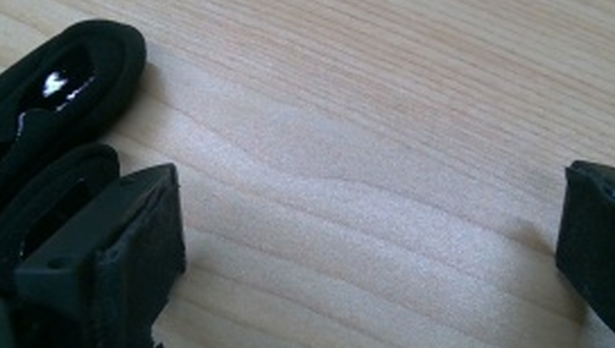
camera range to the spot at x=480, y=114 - 12.0 cm.
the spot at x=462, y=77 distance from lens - 12.5 cm.
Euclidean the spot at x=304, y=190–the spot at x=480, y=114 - 4.8 cm.
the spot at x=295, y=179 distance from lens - 11.3 cm.
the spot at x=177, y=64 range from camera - 12.9 cm.
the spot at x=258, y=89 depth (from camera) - 12.5 cm.
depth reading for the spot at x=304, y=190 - 11.2 cm.
